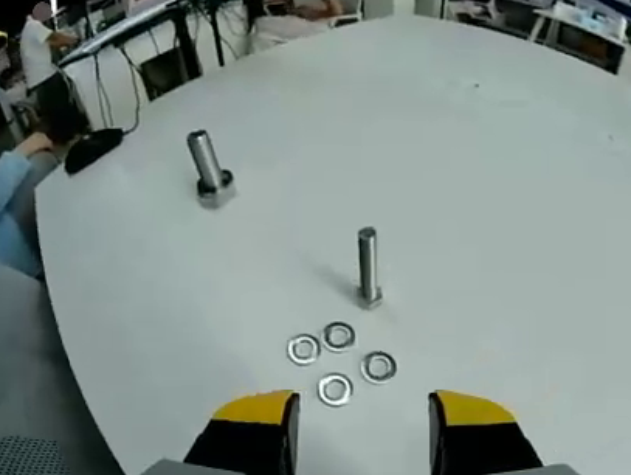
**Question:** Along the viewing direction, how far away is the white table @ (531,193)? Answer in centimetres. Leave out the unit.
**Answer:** 24.0

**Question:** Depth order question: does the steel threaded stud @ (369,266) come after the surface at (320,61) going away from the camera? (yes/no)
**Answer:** No

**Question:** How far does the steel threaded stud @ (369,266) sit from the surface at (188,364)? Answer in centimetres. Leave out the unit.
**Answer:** 12.4

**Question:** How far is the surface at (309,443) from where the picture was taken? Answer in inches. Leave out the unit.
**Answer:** 5.5

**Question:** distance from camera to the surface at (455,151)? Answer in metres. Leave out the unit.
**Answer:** 0.291

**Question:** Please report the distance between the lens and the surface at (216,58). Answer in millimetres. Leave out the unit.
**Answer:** 1848

